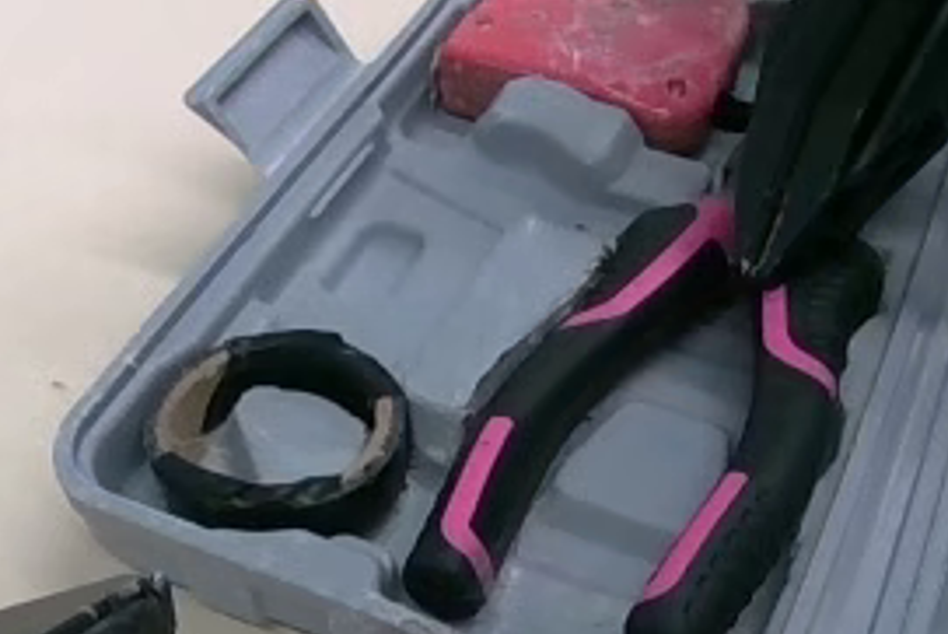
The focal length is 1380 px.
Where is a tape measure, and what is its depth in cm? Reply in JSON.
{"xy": [599, 29], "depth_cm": 29.1}
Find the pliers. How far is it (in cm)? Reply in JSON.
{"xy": [750, 443], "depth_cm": 21.5}
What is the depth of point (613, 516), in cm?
22.3
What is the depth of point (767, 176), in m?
0.231
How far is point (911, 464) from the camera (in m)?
0.220
